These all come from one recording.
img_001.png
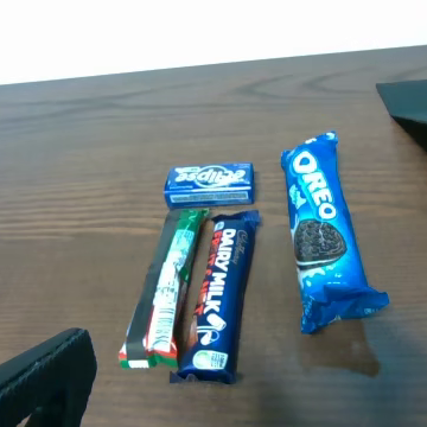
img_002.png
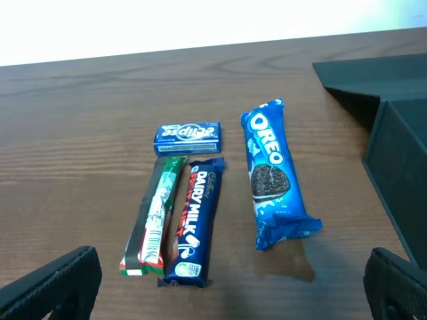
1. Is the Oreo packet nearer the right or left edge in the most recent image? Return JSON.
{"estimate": "right"}
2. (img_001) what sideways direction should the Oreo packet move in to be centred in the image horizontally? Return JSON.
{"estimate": "left"}
